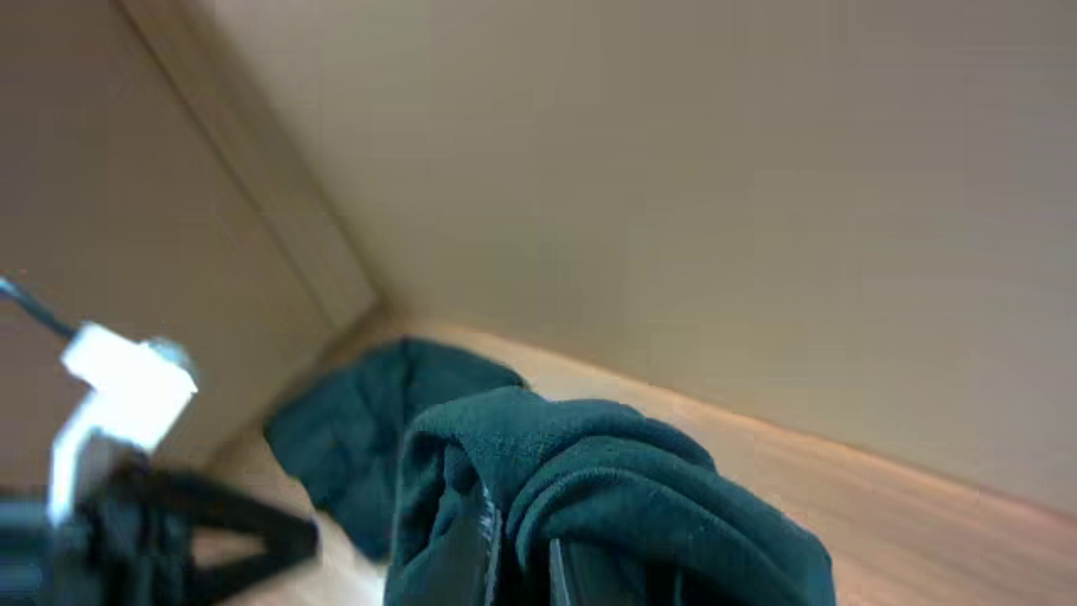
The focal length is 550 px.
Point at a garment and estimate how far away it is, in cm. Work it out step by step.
Pixel: (334, 435)
Edges: (315, 503), (441, 346)
Apparent size = √((441 - 315)² + (503 - 346)²) = 201 px
Real size ≈ 28.6 cm
Distance from the camera = focal length × real size / apparent size = 550 × 28.6 / 201 = 78.3 cm
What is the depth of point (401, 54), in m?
0.609
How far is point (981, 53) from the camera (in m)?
0.328
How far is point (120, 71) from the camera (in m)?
0.730
